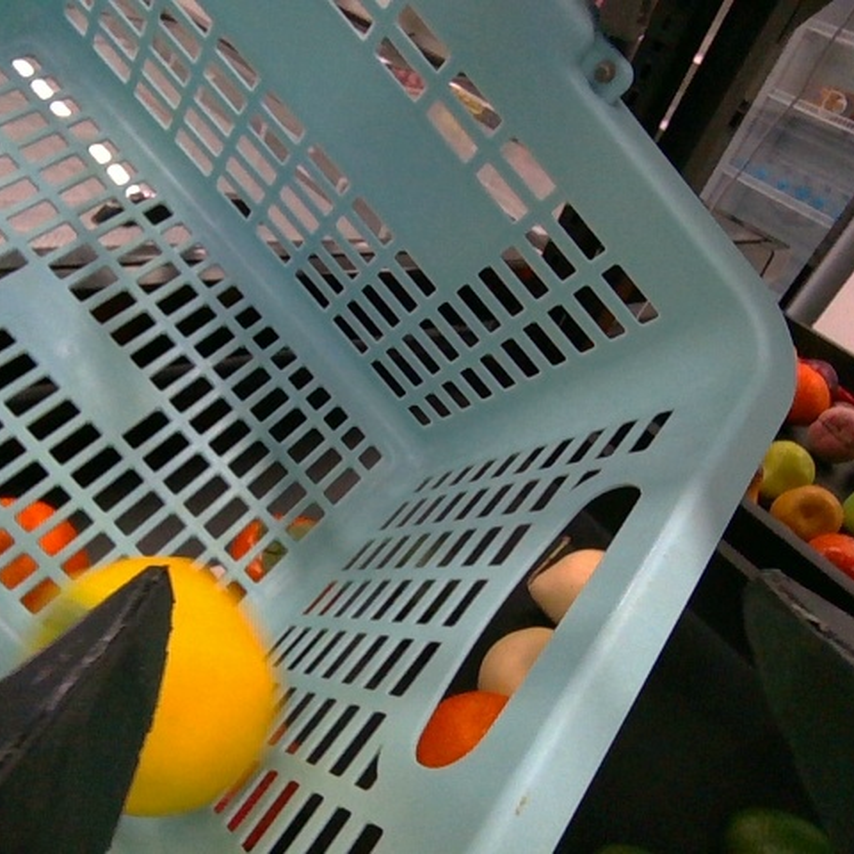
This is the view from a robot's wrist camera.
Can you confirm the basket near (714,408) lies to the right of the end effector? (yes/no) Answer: Yes.
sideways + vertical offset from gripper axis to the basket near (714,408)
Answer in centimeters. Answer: 10.0 cm right and 4.3 cm down.
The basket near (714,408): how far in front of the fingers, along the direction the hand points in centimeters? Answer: 13.7 cm forward.
